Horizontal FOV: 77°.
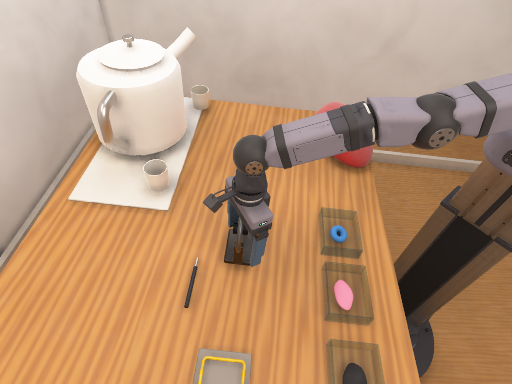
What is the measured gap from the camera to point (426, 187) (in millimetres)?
2095

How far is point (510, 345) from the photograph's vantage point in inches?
57.28

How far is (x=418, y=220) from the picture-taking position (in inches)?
74.99

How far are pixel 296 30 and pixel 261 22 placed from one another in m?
0.23

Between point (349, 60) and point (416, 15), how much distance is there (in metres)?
0.46

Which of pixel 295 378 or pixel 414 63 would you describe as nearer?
pixel 295 378

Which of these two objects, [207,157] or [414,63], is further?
[414,63]

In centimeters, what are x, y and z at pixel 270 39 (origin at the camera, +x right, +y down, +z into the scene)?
(9.8, -102.6, 217.0)

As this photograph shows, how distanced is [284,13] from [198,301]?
1.93 metres

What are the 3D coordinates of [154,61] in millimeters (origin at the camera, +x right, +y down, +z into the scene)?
(-280, -361, 891)

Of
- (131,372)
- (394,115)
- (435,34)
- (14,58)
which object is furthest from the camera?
(435,34)

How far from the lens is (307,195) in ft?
3.19

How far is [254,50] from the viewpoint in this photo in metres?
2.23

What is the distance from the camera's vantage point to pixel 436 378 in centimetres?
134.2

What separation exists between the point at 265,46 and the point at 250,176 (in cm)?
190.8

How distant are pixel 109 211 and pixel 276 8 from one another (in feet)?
5.73

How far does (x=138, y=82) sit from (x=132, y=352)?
0.65 metres

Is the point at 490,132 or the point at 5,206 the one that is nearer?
the point at 490,132

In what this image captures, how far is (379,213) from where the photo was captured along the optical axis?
94.6cm

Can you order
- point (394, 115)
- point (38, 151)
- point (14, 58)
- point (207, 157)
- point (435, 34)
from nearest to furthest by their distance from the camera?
point (394, 115), point (207, 157), point (14, 58), point (38, 151), point (435, 34)

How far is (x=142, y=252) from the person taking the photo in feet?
2.64

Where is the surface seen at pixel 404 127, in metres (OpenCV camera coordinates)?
(0.233, -0.101, 0.506)

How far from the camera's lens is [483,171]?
0.85 metres
